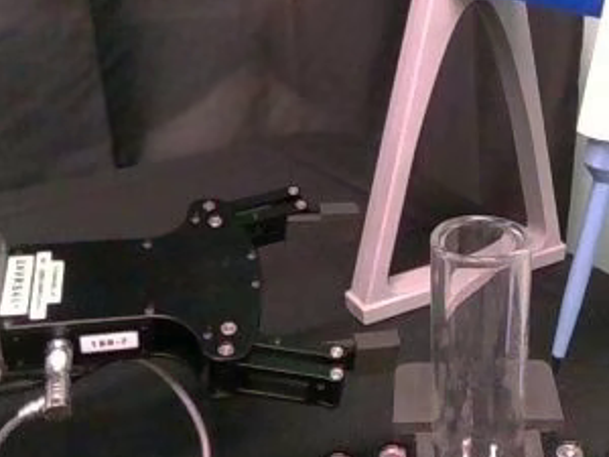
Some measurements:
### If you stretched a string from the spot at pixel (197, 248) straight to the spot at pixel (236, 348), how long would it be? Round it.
5 centimetres.

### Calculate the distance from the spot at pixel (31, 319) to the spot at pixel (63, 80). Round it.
44 centimetres.

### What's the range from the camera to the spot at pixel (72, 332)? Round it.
32 centimetres.

